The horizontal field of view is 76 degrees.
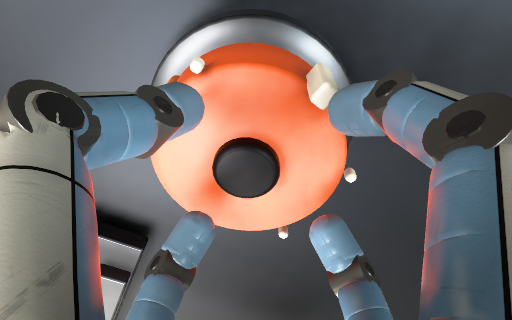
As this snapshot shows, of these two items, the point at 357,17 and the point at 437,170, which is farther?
the point at 357,17

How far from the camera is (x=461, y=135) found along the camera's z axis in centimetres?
6.3

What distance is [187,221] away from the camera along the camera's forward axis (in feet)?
0.48

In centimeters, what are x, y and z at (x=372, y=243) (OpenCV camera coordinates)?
(9.3, 6.7, 26.3)

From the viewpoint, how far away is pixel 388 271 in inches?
11.06

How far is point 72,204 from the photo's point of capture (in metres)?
0.06

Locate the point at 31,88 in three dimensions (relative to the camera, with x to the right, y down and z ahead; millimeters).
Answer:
(-44, -14, 64)

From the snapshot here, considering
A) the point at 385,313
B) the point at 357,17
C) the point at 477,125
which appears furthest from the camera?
the point at 357,17

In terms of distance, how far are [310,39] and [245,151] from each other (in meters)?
0.07

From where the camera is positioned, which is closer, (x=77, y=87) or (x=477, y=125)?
(x=477, y=125)

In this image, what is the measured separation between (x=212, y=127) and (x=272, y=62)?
0.04m

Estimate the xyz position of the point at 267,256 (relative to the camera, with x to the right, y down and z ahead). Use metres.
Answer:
(0.010, 0.082, 0.277)

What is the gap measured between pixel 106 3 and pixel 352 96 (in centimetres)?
14.2

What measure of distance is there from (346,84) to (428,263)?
133mm

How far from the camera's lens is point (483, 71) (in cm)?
18.3

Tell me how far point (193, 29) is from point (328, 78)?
7.8 centimetres

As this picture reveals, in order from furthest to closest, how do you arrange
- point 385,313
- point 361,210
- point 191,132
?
point 361,210 → point 191,132 → point 385,313

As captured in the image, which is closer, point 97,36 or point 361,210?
point 97,36

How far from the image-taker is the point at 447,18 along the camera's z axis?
16.9 cm

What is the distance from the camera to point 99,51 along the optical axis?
7.32 inches

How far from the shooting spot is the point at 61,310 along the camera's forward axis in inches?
1.73

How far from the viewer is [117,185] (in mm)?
240

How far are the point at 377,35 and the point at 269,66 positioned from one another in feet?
0.25
